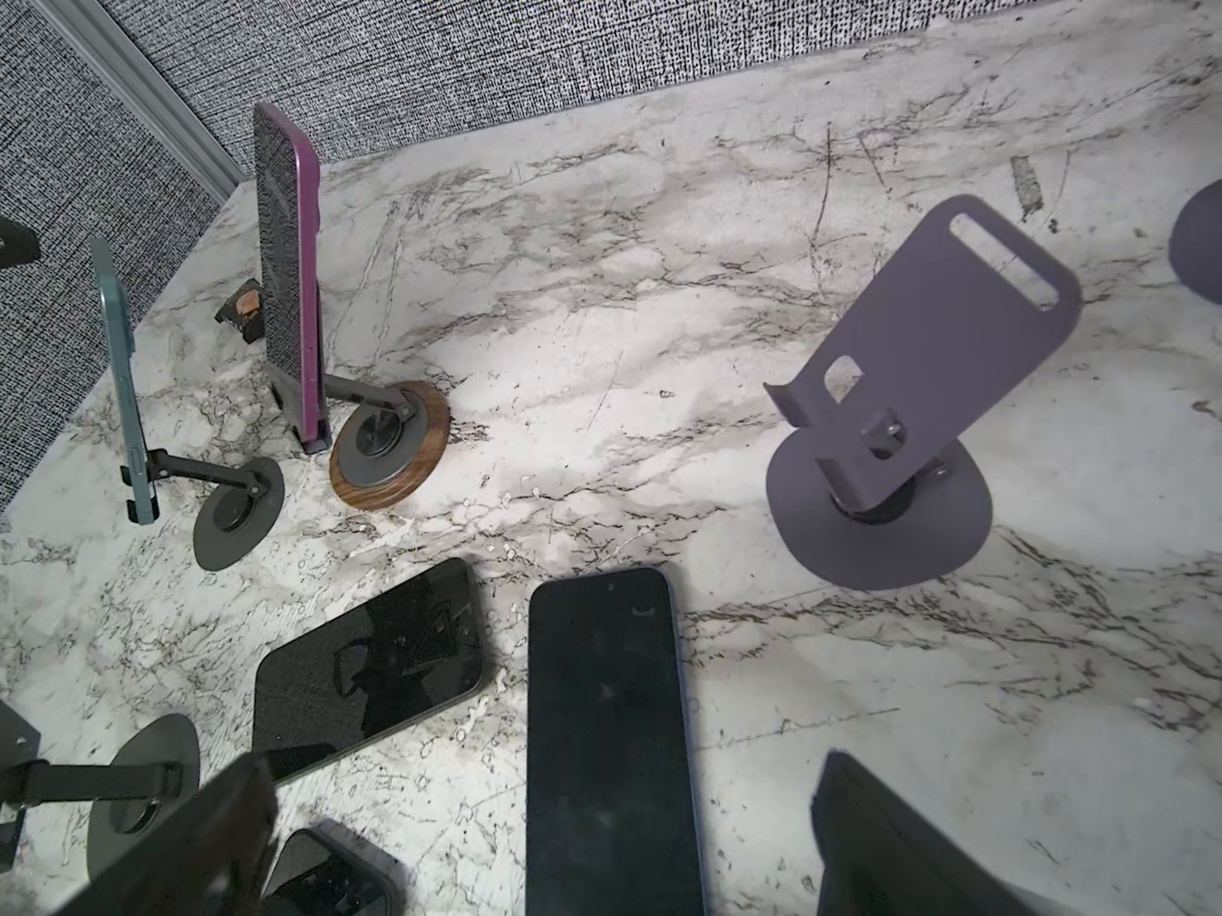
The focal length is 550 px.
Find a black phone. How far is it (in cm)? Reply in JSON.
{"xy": [617, 910], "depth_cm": 20.7}
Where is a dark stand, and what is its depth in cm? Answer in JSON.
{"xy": [903, 539], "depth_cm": 23.5}
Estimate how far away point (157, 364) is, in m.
0.610
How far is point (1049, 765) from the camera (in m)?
0.186
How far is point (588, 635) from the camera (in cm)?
26.1
